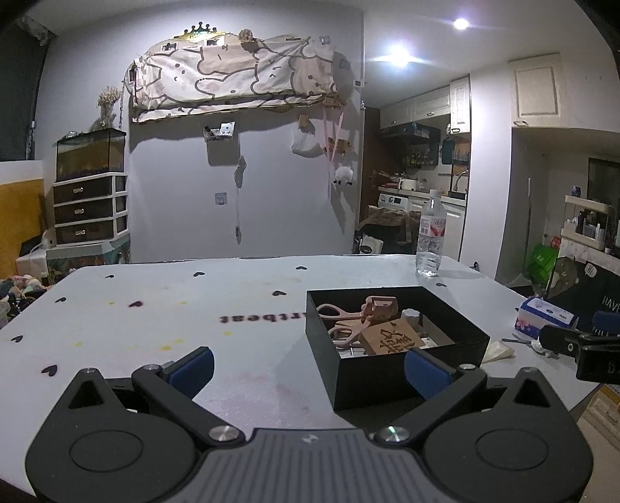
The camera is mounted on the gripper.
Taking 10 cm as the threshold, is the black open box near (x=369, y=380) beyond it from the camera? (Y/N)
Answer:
Y
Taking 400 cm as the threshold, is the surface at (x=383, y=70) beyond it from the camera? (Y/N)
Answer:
N
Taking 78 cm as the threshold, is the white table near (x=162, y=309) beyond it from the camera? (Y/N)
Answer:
N
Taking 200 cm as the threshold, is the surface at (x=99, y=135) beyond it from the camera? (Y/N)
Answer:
N
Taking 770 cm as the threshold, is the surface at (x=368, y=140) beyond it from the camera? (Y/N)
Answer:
N
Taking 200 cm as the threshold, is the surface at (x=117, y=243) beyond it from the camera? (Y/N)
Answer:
N
